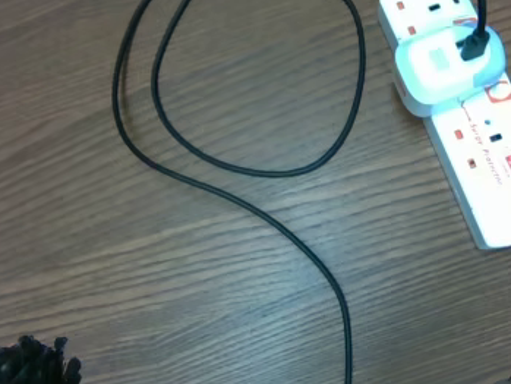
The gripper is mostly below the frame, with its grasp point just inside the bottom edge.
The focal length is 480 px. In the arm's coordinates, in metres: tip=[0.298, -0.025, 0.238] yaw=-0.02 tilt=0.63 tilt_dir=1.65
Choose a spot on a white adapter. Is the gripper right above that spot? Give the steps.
White adapter: at (451, 65)
Going straight down, the gripper lands at: (319, 310)
Gap right in the image ≈ 0.087 m
Gap up in the image ≈ 0.157 m
Image right, in the arm's axes = (cos(yaw), sin(yaw)) = (cos(-0.02), sin(-0.02)) = (1.000, -0.020)
Image up, in the arm's axes = (-sin(yaw), cos(yaw)) = (0.020, 1.000)
Move = gap right * image right + gap up * image up = 0.087 * (1.000, -0.020) + 0.157 * (0.020, 1.000) = (0.090, 0.155) m
New position = tip + move = (0.298, -0.025) + (0.090, 0.155) = (0.388, 0.130) m
Distance to move = sqrt(0.090^2 + 0.155^2) = 0.179 m
Lined up (within 0.02 m)? 0.179 >= 0.02, so no
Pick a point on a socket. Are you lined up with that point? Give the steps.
Socket: at (495, 153)
Going straight down, the gripper lands at: (319, 310)
Gap right in the image ≈ 0.122 m
Gap up in the image ≈ 0.106 m
Image right, in the arm's axes = (cos(yaw), sin(yaw)) = (cos(-0.02), sin(-0.02)) = (1.000, -0.020)
Image up, in the arm's axes = (-sin(yaw), cos(yaw)) = (0.020, 1.000)
Move = gap right * image right + gap up * image up = 0.122 * (1.000, -0.020) + 0.106 * (0.020, 1.000) = (0.124, 0.104) m
New position = tip + move = (0.298, -0.025) + (0.124, 0.104) = (0.422, 0.079) m
Distance to move = sqrt(0.124^2 + 0.104^2) = 0.162 m
Lined up (within 0.02 m)? 0.162 >= 0.02, so no
